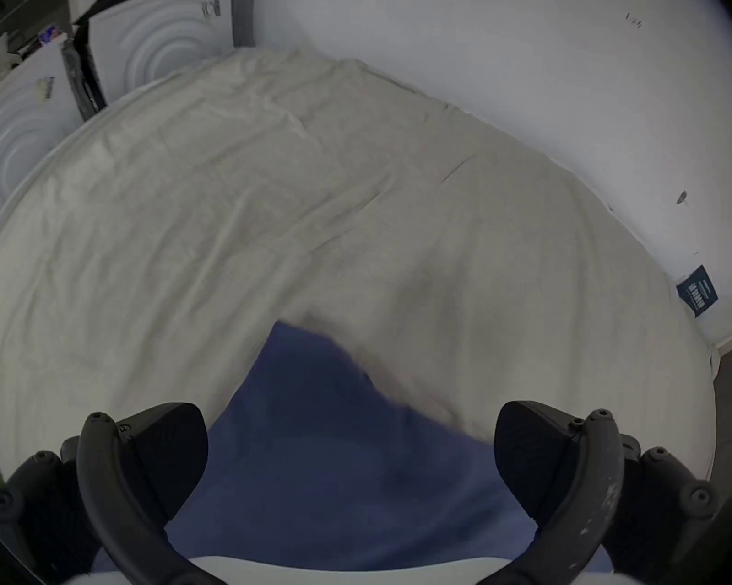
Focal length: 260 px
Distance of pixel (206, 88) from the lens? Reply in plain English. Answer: From the viewpoint of this photo, pixel (206, 88) is 36.8 centimeters away.
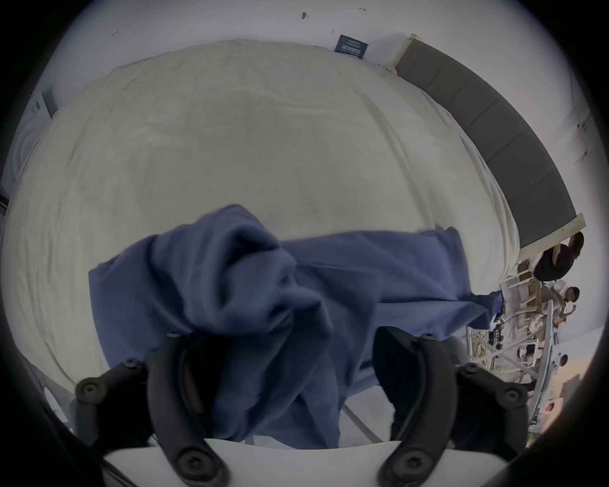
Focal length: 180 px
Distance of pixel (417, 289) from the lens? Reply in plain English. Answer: From the viewpoint of this photo, pixel (417, 289) is 16.7 centimeters away.
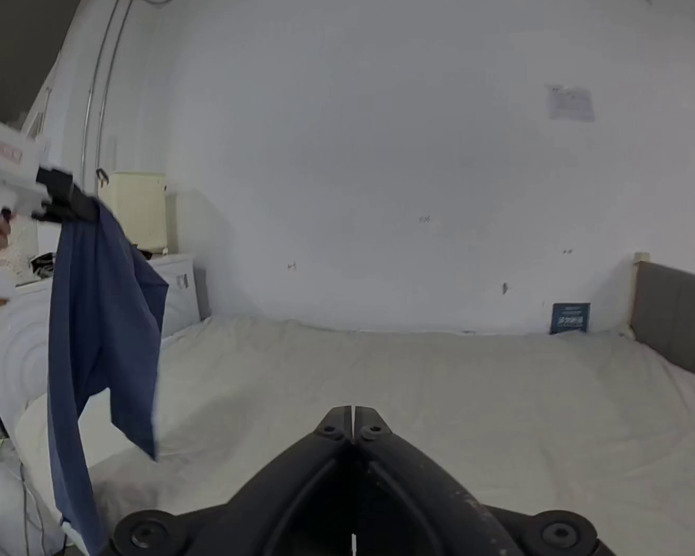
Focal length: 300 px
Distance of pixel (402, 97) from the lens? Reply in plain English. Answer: From the viewpoint of this photo, pixel (402, 97) is 113.1 centimeters away.
